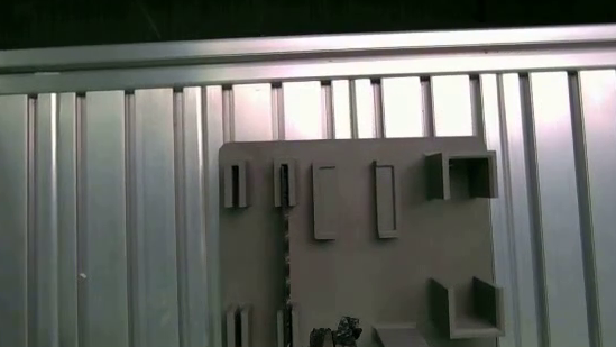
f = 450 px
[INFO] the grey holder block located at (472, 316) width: 5.3 cm
